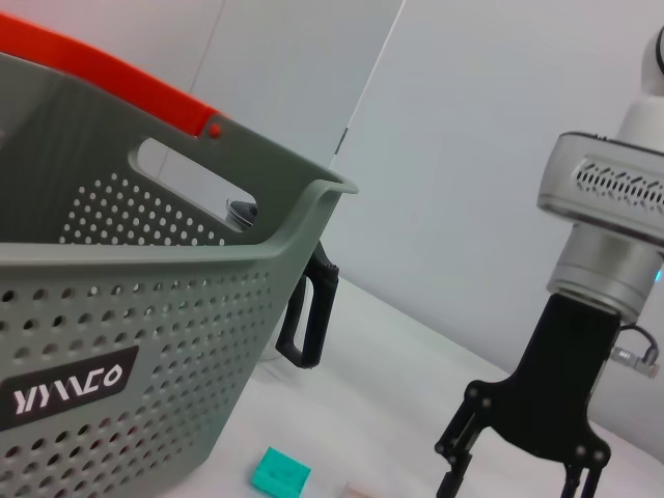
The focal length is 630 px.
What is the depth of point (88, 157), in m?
0.45
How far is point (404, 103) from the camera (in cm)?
91.1
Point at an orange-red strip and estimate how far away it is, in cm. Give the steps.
Position in the image: (115, 76)
Opposite edges: (99, 86), (112, 56)
Size in the image = √((112 − 99)² + (86 − 56)²) = 33 px
Physical size ≈ 2.3 cm
Distance from the camera = focal length × physical size ÷ size in the image = 630 × 2.3 ÷ 33 = 43.9 cm
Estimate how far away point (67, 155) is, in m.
0.45
